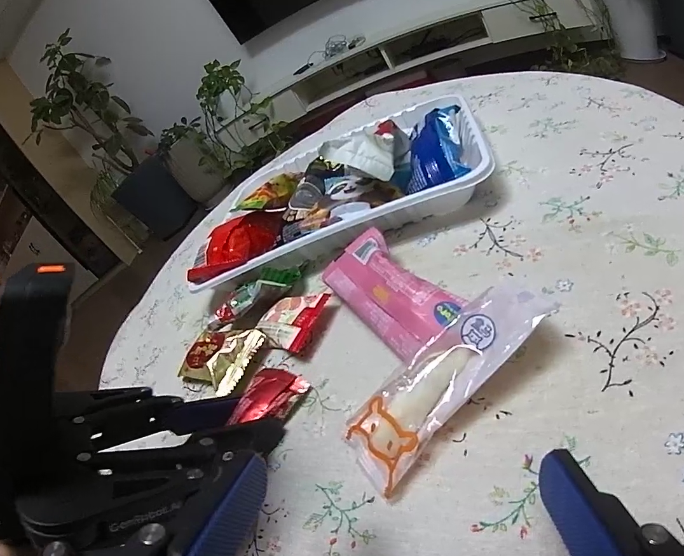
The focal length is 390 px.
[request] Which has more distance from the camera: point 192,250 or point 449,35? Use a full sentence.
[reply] Of point 449,35 and point 192,250, the one farther from the camera is point 449,35.
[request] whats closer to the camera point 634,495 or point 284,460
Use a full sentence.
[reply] Looking at point 634,495 and point 284,460, the camera sits closer to point 634,495.
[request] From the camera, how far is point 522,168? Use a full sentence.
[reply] Point 522,168 appears at a camera distance of 10.3 inches.
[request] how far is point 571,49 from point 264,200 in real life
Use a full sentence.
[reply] Measured in 3D, the distance from point 264,200 to point 571,49 is 70.0 inches.
